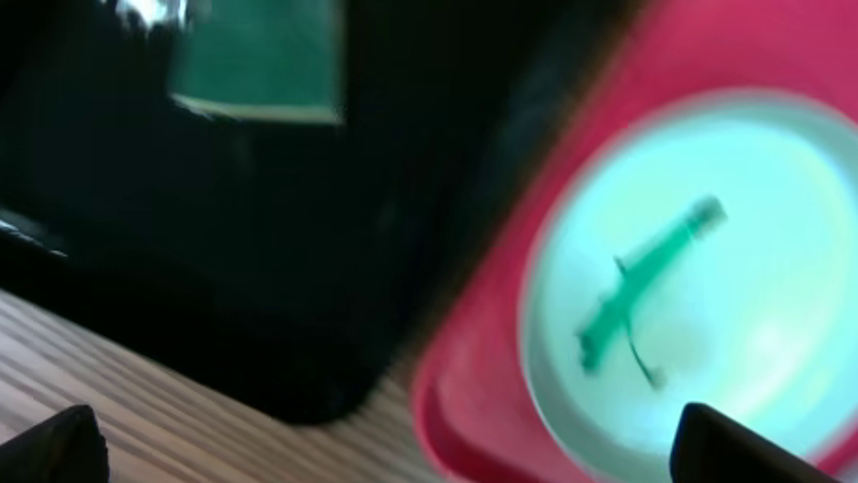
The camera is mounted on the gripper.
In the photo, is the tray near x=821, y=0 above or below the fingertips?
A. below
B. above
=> B. above
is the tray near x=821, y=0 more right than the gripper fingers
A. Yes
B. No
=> A. Yes
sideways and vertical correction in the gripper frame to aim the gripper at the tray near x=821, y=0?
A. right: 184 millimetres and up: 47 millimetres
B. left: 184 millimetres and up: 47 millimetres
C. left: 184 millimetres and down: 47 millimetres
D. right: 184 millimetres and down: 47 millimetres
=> A. right: 184 millimetres and up: 47 millimetres
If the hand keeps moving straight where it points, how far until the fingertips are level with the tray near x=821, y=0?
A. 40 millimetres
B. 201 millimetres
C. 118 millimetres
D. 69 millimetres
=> B. 201 millimetres
